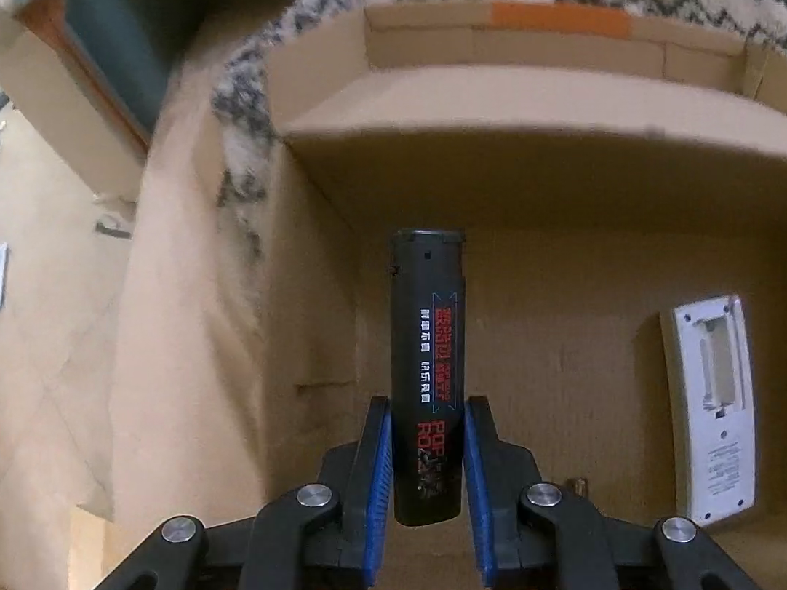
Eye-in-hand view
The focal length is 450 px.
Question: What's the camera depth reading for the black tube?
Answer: 110 mm

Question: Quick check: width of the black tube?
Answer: 19 mm

